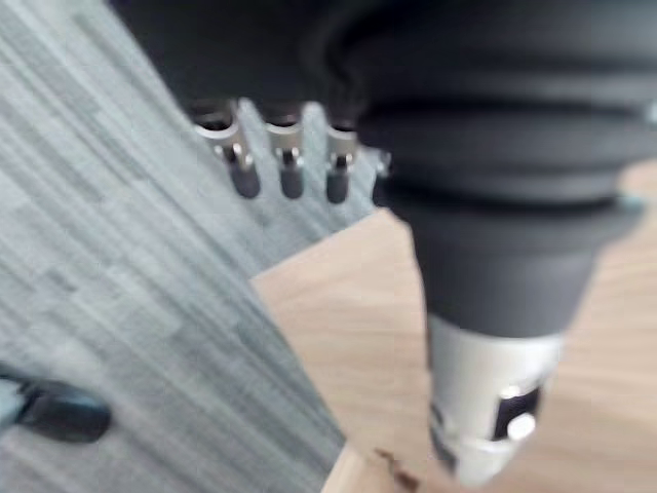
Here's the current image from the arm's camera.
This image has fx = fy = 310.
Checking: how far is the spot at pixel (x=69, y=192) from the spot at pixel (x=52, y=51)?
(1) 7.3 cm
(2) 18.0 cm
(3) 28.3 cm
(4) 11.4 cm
3
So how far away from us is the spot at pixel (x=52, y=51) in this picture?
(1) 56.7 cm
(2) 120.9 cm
1
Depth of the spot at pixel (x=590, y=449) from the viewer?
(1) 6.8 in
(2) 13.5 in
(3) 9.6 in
3
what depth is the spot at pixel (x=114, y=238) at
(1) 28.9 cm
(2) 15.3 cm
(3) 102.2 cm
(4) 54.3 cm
4
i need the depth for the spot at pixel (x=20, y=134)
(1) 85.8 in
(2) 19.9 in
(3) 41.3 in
2
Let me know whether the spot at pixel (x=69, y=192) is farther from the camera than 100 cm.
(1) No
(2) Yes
1
